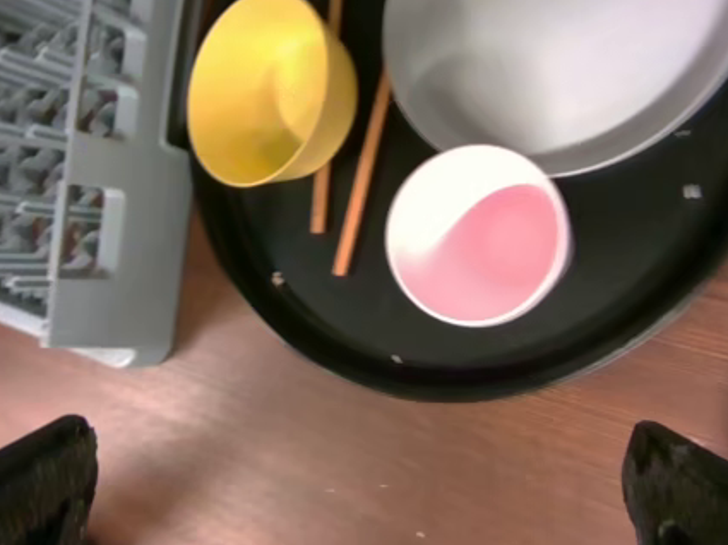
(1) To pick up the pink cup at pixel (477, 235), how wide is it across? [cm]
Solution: Approximately 7.6 cm.
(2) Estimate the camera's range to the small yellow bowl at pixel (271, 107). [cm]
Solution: Approximately 39.1 cm.
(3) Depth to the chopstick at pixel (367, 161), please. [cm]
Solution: Approximately 35.0 cm.
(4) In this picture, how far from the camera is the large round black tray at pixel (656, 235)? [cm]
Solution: Approximately 27.5 cm.
